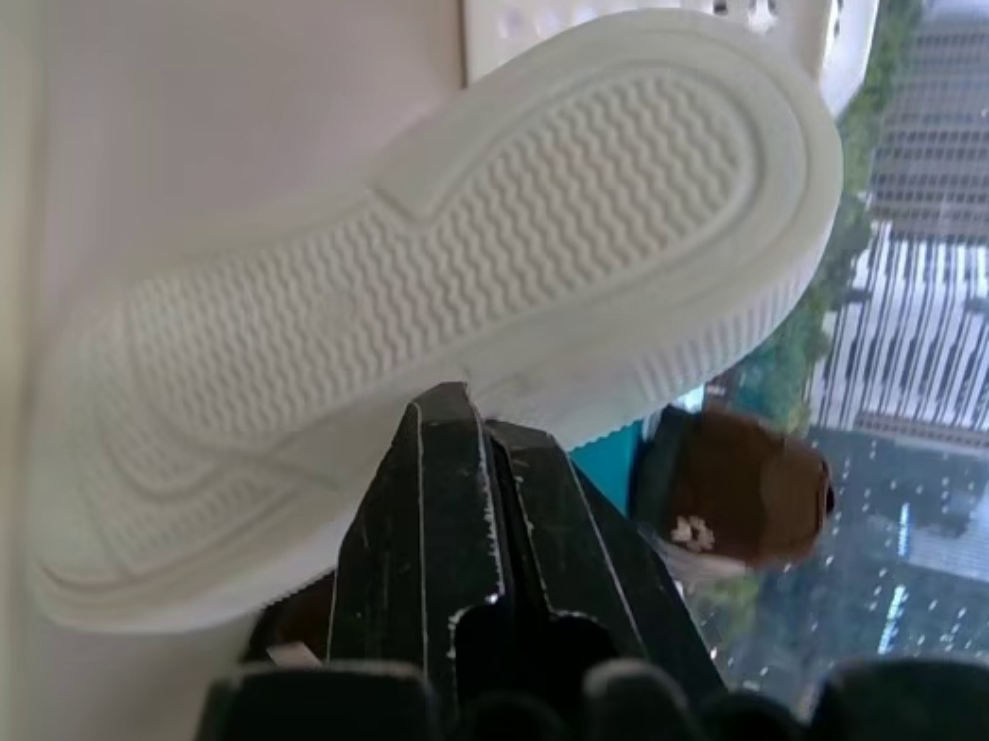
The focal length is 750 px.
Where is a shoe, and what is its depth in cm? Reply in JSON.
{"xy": [596, 229], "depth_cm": 11.0}
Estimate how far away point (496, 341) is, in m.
0.114
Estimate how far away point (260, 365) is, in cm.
12.3
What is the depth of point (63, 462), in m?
0.121
